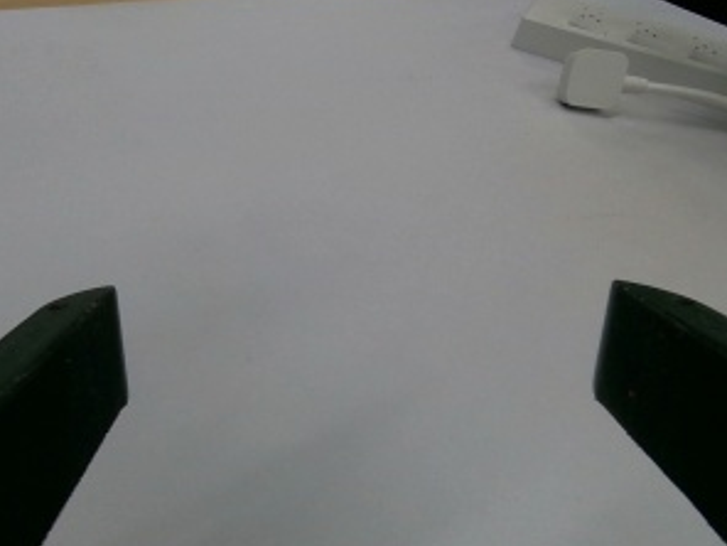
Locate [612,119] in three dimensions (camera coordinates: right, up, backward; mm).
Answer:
(167, 104, -381)

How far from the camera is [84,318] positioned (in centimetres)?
7.8

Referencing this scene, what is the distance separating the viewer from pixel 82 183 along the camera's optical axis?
23.3 cm

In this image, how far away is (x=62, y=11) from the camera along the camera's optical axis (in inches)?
14.17

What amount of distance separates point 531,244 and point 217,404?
0.166m

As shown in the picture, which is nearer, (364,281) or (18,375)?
(18,375)

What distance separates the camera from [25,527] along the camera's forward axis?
64 mm

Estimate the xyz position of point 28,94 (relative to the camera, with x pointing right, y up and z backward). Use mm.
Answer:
(-187, 99, -277)

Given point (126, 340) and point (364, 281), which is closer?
point (126, 340)

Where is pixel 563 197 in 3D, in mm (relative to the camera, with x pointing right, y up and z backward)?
(105, 40, -297)

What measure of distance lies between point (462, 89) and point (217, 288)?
0.248 meters

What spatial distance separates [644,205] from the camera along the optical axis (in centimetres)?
30.7

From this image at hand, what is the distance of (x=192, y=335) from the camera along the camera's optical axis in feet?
0.612

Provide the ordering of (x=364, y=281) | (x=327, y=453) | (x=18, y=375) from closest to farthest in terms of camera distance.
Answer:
(x=18, y=375), (x=327, y=453), (x=364, y=281)

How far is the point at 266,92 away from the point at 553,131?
18.3 cm

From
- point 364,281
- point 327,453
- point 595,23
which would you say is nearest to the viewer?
point 327,453

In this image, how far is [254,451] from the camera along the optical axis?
161 mm

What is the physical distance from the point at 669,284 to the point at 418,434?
6.07 inches

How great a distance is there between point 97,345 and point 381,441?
0.111 m

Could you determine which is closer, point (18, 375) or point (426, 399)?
point (18, 375)

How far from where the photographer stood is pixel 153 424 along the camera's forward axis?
0.523ft

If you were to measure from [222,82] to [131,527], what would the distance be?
0.266 metres

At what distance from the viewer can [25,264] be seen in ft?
0.636
